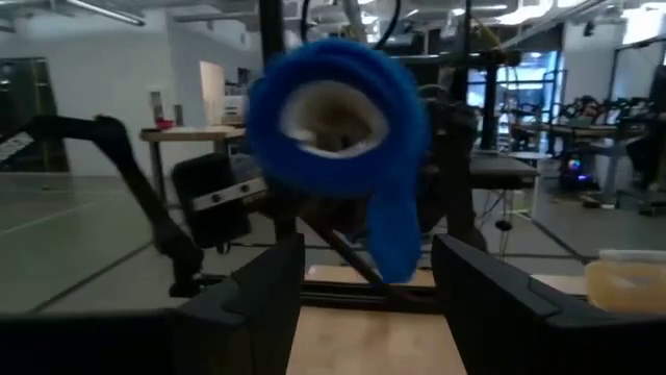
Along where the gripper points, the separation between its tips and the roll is 0.009 metres.
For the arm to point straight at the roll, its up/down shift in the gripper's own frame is 0.050 metres up.
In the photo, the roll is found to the left of the gripper.
